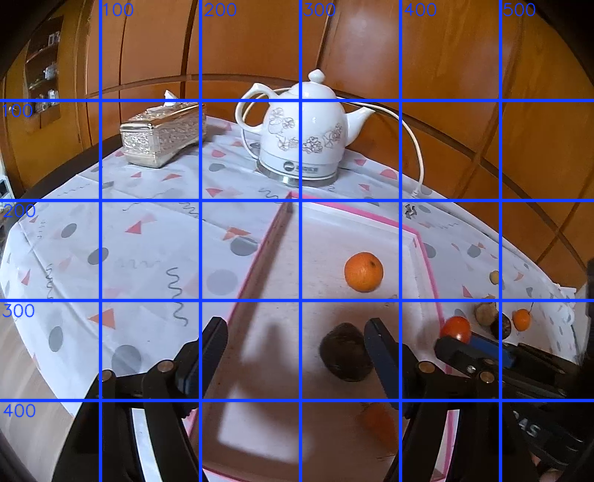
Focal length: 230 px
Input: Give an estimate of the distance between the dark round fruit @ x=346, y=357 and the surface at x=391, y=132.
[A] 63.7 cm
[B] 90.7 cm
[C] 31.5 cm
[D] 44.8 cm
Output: [D]
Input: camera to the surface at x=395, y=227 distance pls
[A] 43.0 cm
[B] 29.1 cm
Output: [B]
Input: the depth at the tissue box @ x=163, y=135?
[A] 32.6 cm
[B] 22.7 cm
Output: [A]
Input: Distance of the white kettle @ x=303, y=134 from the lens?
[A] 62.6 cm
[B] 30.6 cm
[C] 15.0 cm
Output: [B]
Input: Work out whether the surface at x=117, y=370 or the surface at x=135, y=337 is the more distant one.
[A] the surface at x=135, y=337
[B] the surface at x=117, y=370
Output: [A]
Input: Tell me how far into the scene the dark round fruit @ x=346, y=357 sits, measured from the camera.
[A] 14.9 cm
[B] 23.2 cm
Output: [A]
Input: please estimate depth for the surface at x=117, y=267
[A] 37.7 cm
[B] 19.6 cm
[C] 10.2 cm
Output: [B]
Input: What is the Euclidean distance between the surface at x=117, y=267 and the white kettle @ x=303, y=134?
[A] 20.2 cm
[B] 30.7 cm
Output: [B]
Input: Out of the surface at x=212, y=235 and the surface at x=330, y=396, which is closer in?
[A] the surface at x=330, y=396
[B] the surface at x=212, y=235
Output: [A]
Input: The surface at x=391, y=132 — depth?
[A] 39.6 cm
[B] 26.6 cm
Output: [A]
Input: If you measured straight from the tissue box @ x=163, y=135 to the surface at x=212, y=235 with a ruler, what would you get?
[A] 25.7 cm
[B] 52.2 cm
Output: [A]
